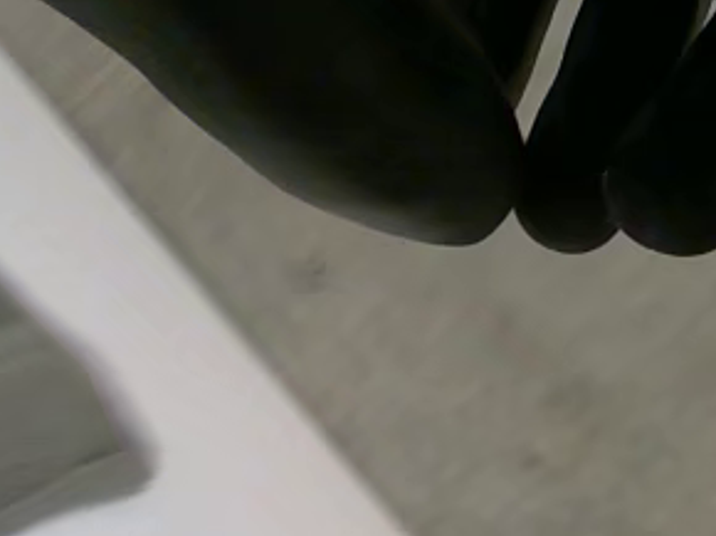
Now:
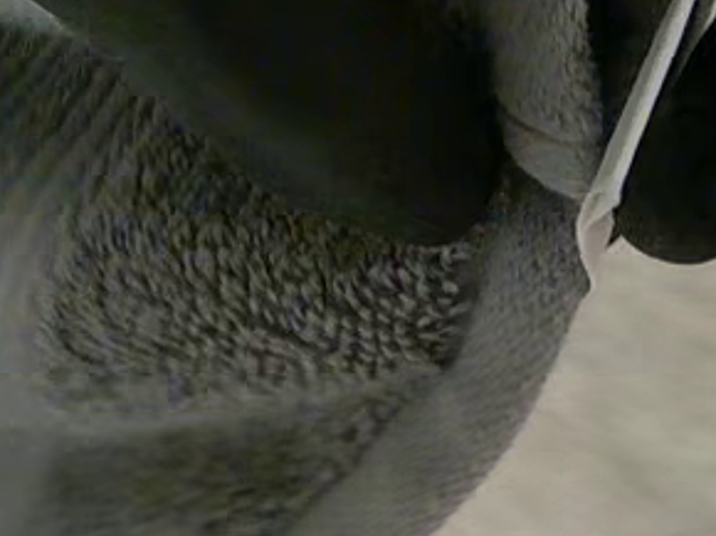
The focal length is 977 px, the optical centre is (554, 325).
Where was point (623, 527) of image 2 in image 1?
[493, 377]
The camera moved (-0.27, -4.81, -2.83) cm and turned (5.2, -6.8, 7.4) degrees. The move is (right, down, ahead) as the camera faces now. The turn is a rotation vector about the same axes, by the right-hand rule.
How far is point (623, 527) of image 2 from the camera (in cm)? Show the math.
In image 1: (493, 377)
Lens distortion: small
Corrected for the turn = (493, 377) rotated by (-5.2, 6.8, -7.4) degrees = (622, 466)
Disparity in y = 466 − 527 = -61 px
Pixels from centre = 466 − 325 = 141 px
Depth = (focal length × move down − pixels from centre × move ahead) ÷ disparity = (977 × (-4.81) − 141 × (-2.83)) ÷ (-61) = (-4699.37 − (-399.03)) ÷ (-61) = -4300.34 ÷ (-61) = 70.5 cm
